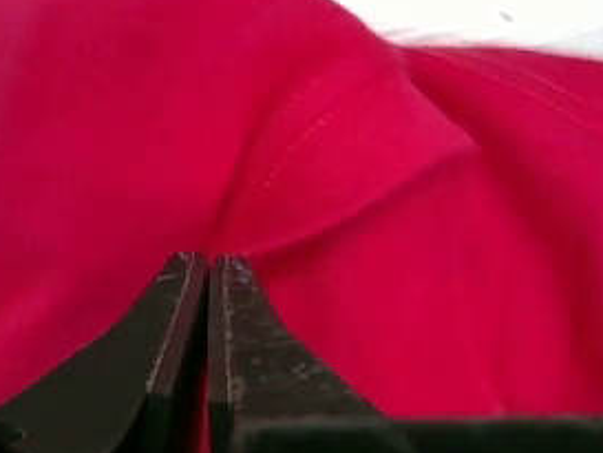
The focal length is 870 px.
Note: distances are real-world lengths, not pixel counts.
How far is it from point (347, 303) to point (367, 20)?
74 millimetres

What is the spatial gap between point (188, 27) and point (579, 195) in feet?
0.310

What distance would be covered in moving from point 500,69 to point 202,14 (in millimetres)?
72

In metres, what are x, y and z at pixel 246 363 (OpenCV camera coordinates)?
(-0.006, 0.015, 0.095)

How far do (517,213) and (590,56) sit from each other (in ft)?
0.155

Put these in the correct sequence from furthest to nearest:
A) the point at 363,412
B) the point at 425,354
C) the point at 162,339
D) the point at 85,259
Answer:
the point at 425,354 → the point at 85,259 → the point at 162,339 → the point at 363,412

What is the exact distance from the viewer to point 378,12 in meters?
0.215

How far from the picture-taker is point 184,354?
0.105 meters

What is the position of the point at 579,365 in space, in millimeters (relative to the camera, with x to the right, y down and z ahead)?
(62, 31, 202)

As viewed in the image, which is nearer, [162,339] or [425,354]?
[162,339]

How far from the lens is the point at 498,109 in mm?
196

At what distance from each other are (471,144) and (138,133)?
0.236 ft

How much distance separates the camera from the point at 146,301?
0.383ft

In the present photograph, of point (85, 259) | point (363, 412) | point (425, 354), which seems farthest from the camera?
point (425, 354)

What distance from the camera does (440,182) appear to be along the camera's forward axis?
0.192 metres

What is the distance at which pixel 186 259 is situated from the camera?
139 mm

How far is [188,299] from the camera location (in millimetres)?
120

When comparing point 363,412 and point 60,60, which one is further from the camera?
point 60,60

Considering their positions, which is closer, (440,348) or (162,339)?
(162,339)

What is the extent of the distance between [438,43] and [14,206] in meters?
0.111

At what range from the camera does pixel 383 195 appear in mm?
177

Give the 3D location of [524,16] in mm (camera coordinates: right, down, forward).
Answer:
(55, -52, 215)

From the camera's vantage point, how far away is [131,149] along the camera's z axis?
164 millimetres
